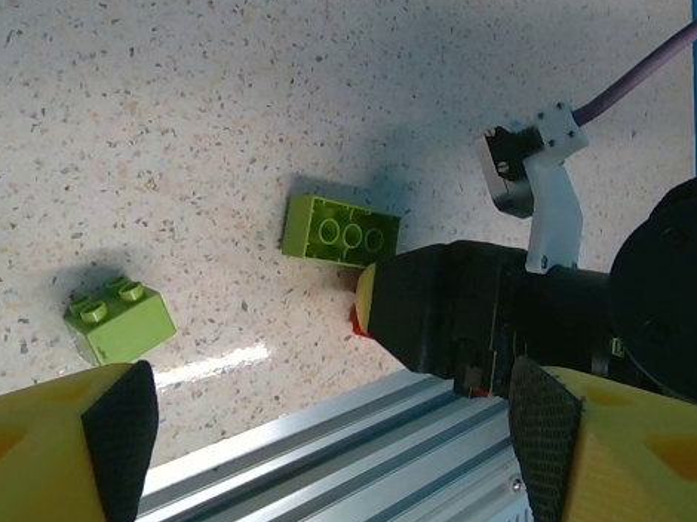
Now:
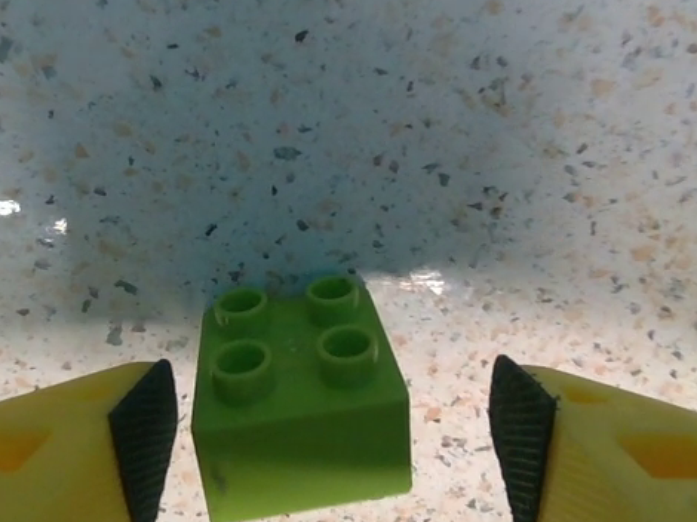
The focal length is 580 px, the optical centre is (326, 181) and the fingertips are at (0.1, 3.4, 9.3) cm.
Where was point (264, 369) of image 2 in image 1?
[104, 305]
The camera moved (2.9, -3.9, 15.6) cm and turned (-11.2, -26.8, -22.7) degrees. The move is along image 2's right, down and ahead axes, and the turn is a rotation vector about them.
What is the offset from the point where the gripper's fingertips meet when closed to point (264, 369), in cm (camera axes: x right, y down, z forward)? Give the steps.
Match in image 1: (104, 305)
Lens distortion: small
With the camera's turn undone = (104, 305) rotated by (11.2, 26.8, 22.7) degrees = (374, 150)
Disparity in y = 150 - 369 = -219 px
Pixels from centre = 150 - 181 = -31 px
Depth = (focal length * move down - pixels from centre * move ahead) / disparity = (580 * (-3.9) - (-31) * 15.6) / (-219) = (-2262 - (-483.6)) / (-219) = -1778.4 / (-219) = 8.1 cm
Right of the camera = (x - centre x) * depth / focal length = (264 - 326) * 8.1 / 580 = -0.9 cm
Down from the camera = (y - centre y) * depth / focal length = (369 - 181) * 8.1 / 580 = 2.6 cm
Offset = (right, down, depth) - fingertips = (-0.9, 2.6, 8.1) - (0.1, 3.4, 9.3) = (-1.0, -0.8, -1.2) cm
If I closed now, would that point be between the fingertips? maybe
